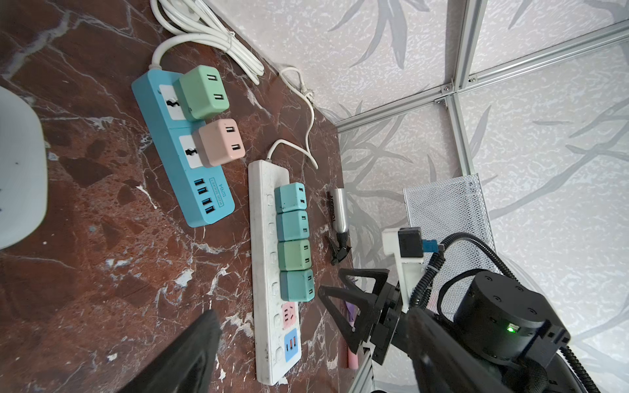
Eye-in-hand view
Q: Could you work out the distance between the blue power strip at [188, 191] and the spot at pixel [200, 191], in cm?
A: 1.3 cm
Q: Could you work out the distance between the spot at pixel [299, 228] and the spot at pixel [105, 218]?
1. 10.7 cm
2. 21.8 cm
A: 2
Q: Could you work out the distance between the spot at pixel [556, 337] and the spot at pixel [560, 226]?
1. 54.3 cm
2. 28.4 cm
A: 1
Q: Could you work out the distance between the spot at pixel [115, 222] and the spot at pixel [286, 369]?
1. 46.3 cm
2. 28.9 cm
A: 2
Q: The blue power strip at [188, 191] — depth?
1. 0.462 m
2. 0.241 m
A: 2
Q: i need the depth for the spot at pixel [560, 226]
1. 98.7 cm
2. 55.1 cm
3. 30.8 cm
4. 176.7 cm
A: 2
